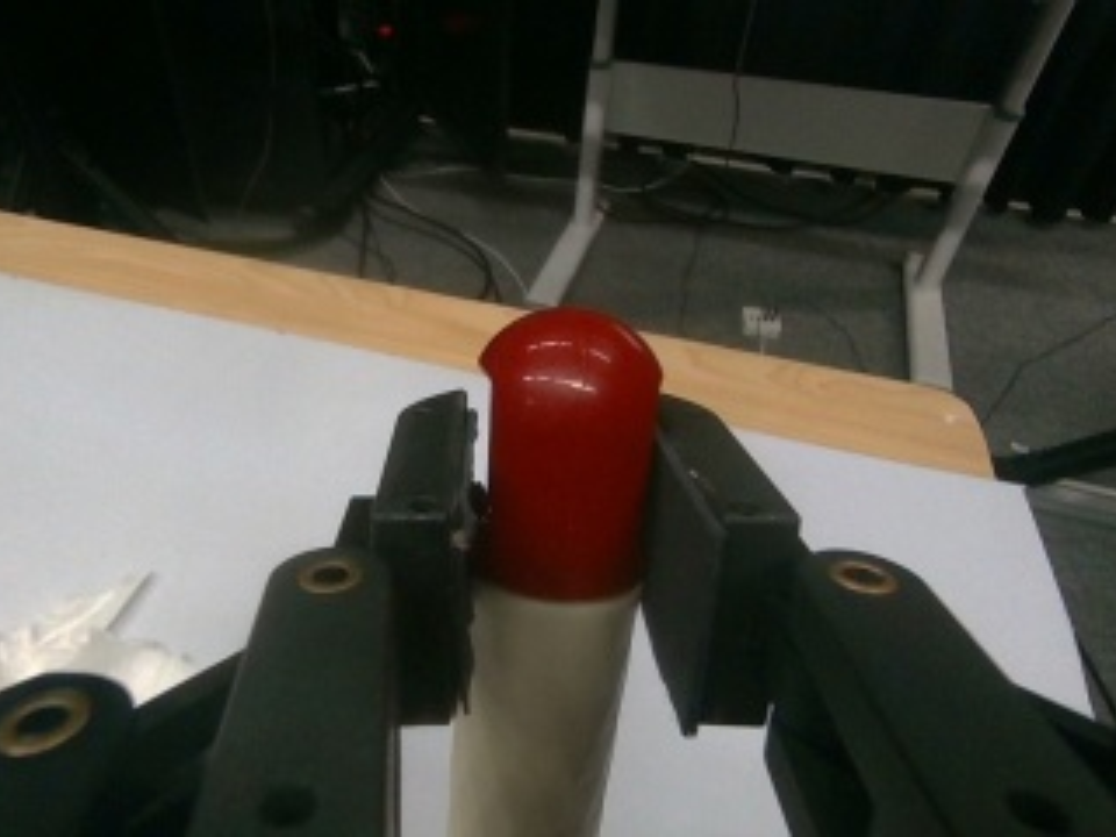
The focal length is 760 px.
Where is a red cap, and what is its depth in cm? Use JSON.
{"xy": [573, 367], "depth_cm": 8.2}
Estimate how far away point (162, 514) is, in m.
0.348
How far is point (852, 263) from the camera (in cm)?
170.6
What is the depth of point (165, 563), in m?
0.327
